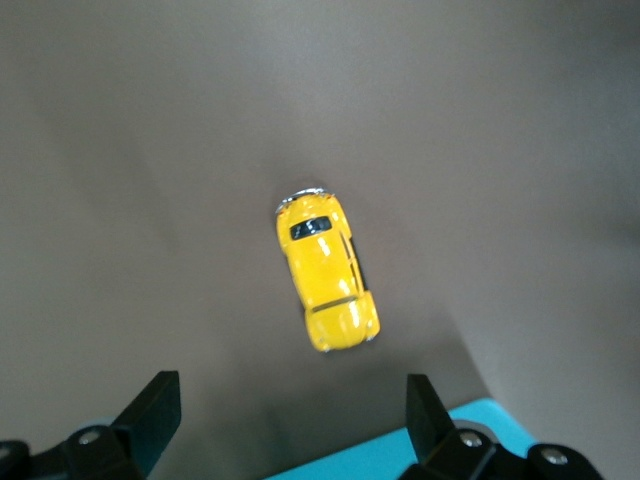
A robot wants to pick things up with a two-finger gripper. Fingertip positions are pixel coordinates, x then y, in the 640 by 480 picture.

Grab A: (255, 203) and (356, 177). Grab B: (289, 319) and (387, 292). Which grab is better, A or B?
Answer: B

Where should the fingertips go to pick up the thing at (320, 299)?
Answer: [[281, 283], [371, 256]]

